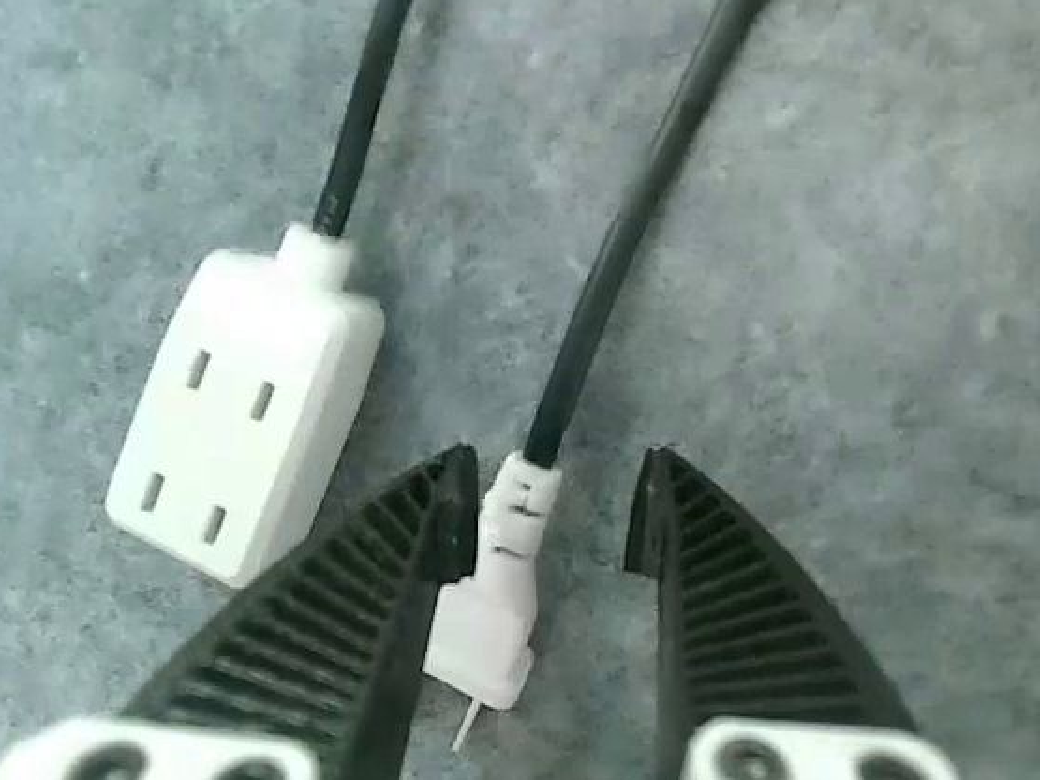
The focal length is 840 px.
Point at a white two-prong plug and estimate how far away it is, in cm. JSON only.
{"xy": [490, 614], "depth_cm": 13.4}
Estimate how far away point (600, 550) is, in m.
0.14
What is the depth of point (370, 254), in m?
0.15
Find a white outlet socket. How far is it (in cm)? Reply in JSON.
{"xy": [240, 417], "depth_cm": 13.3}
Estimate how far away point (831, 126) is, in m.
0.13
